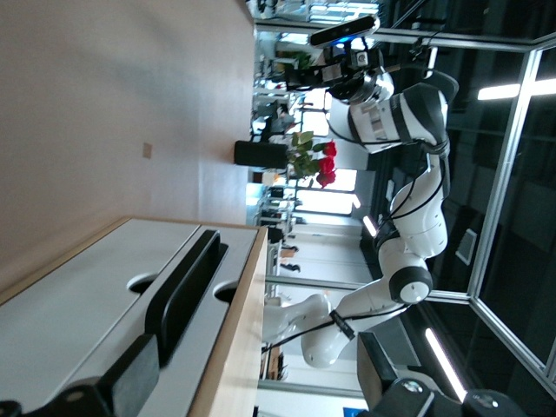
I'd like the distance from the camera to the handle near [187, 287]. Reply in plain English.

That's 27.4 cm.

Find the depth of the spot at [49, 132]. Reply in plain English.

32.5 cm, roughly.

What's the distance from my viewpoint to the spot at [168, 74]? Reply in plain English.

I'd estimate 58.8 cm.

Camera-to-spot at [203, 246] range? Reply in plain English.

Somewhere near 32.7 cm.

